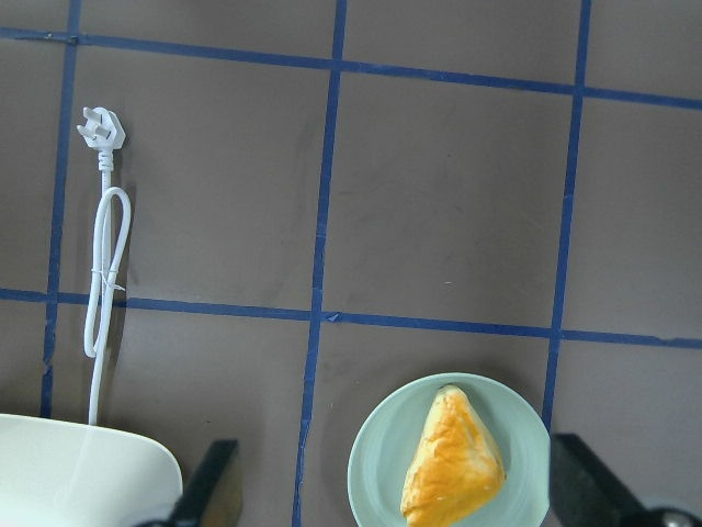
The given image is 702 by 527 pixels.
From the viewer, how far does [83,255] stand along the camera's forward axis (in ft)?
1.54

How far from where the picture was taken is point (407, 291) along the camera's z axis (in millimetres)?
488

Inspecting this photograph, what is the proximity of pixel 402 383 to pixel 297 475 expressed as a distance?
135mm

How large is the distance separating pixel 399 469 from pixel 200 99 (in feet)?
1.30

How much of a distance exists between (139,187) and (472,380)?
1.172 feet

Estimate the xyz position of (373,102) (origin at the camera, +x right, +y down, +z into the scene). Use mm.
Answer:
(15, -148, 477)

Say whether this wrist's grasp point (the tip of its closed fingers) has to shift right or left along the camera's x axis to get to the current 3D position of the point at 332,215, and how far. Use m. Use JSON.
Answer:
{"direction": "left", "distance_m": 0.034}

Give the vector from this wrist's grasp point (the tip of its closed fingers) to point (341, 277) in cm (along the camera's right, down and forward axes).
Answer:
(-2.6, -4.4, 32.4)

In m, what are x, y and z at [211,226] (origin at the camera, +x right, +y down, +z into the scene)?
(-0.137, -0.031, 0.475)

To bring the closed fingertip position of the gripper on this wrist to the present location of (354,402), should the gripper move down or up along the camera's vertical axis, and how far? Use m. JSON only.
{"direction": "down", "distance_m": 0.078}

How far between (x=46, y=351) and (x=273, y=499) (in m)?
0.26

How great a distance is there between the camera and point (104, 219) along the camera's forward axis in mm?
450

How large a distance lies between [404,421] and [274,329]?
15.1 cm

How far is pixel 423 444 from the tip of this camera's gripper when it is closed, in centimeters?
32.6

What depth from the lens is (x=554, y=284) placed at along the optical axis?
49.6cm

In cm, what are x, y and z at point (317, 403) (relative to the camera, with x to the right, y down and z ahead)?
(-3.8, 13.8, 48.8)

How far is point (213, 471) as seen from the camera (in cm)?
12.5

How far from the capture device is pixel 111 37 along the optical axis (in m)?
0.46

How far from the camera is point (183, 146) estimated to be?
1.540ft

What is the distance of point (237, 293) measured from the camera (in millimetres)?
479

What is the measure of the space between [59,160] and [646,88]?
561 mm

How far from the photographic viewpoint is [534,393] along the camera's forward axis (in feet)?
1.64

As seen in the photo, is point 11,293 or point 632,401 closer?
point 11,293
